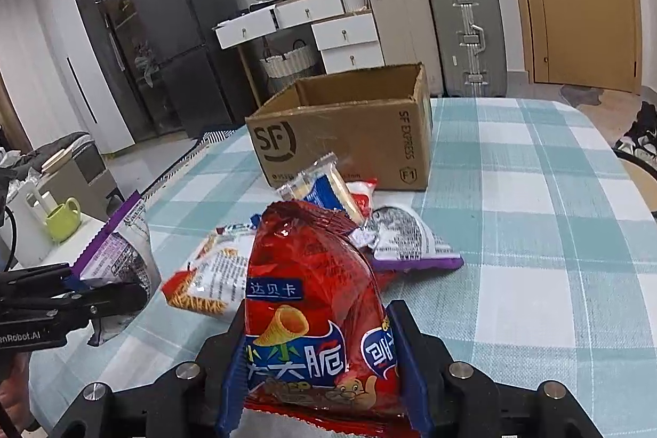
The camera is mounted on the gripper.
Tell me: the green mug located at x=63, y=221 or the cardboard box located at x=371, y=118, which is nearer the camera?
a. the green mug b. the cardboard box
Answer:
b
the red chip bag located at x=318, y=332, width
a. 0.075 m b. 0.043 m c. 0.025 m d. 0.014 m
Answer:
b
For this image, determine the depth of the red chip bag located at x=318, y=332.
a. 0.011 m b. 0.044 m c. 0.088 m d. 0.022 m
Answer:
c
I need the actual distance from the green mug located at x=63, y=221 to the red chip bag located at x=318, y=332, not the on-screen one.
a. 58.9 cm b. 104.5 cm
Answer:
b
